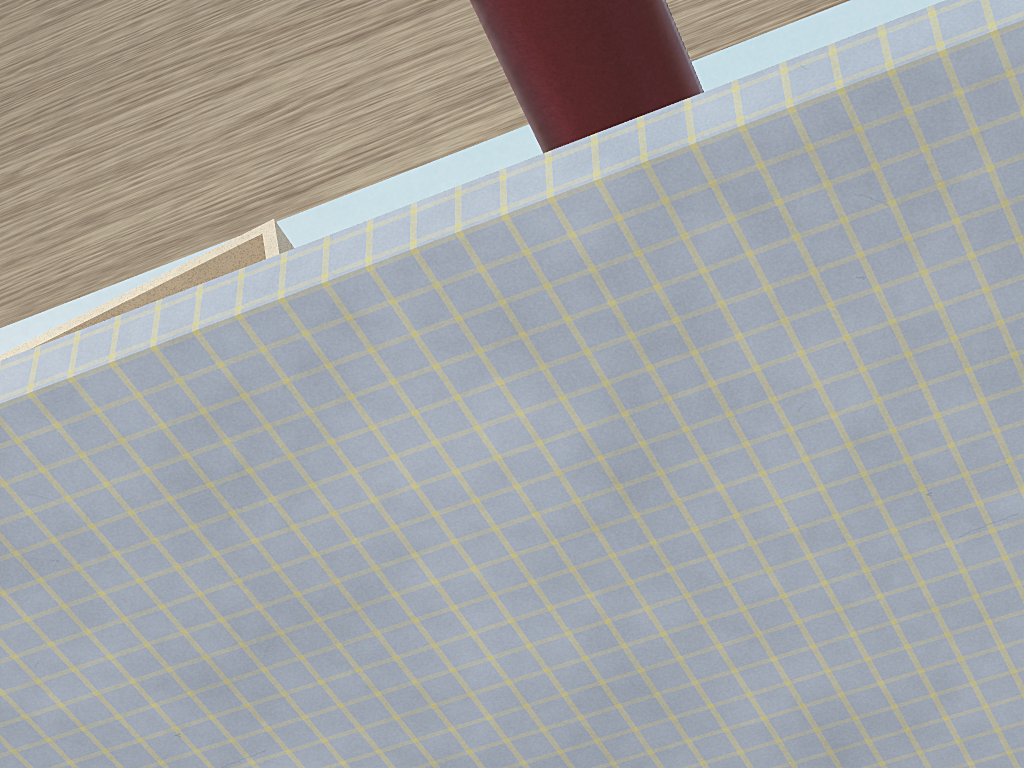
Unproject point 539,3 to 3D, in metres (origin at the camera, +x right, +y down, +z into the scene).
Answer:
(0.012, -0.163, 1.000)

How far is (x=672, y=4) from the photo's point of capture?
3.331 m

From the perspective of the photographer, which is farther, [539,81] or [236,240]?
[236,240]

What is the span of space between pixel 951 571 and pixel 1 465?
29.5 centimetres

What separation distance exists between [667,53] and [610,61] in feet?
0.108

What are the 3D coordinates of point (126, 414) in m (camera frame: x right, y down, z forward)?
(-0.112, 0.009, 0.682)

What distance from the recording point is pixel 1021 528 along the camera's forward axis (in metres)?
0.723

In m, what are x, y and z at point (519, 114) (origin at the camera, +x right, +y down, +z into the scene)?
(0.011, -0.382, 3.313)

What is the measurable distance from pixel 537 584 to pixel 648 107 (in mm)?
360

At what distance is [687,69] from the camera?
1057 millimetres

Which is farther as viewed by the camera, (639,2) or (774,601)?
(639,2)

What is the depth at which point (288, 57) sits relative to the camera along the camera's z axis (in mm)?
3698

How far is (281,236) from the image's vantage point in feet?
5.068

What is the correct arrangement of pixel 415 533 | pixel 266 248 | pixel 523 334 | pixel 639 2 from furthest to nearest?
1. pixel 266 248
2. pixel 639 2
3. pixel 415 533
4. pixel 523 334

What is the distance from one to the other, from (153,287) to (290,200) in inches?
73.94

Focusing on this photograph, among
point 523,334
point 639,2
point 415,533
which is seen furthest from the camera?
point 639,2

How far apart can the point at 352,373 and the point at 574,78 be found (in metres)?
0.383

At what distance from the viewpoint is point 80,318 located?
5.144 feet

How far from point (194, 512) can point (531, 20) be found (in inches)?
14.57

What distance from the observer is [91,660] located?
29.82 inches

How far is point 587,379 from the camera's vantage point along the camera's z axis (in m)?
0.676

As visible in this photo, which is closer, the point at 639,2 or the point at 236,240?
the point at 639,2

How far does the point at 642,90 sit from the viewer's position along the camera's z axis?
1.035 m
